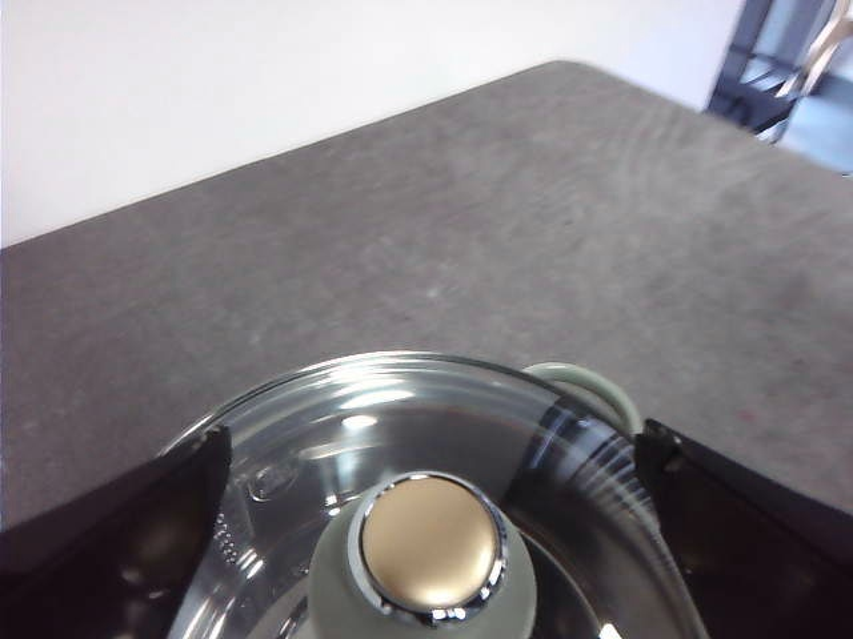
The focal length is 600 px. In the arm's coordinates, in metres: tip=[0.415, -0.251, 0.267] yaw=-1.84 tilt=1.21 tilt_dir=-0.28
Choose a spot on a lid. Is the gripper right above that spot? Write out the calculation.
Lid: at (329, 431)
Spot straight below the gripper: (427, 568)
Gap right in the picture ~ -0.045 m
Gap up in the picture ~ 0.096 m
Picture right, in the arm's axes = (cos(yaw), sin(yaw)) = (cos(-1.84), sin(-1.84)) = (-0.266, -0.964)
Picture up, in the arm's axes = (-sin(yaw), cos(yaw)) = (0.964, -0.266)
Move = gap right * picture right + gap up * picture up = -0.045 * (-0.266, -0.964) + 0.096 * (0.964, -0.266) = (0.105, 0.018) m
Goal = tip + move = (0.415, -0.251) + (0.105, 0.018) = (0.520, -0.233) m
Length of the move = sqrt(0.105**2 + 0.018**2) = 0.107 m
Lined up (within 0.02 m)? 0.107 >= 0.02, so no
